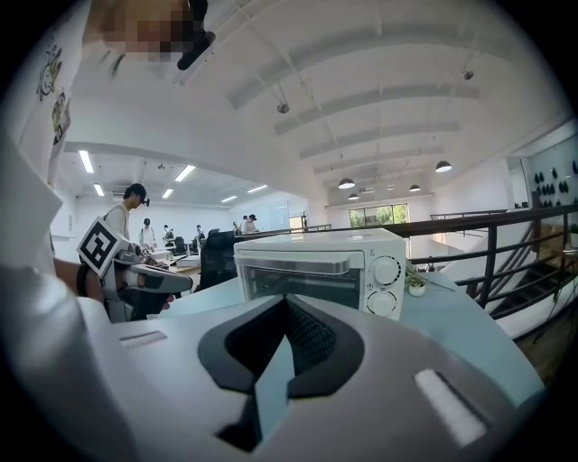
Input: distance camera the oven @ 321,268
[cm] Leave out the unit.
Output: 22.3
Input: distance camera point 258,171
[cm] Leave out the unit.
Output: 295.4
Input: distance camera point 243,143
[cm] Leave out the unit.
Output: 252.2
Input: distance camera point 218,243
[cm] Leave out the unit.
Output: 130.1
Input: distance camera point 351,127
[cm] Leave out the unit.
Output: 317.8
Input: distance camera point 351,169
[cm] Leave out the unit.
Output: 504.5
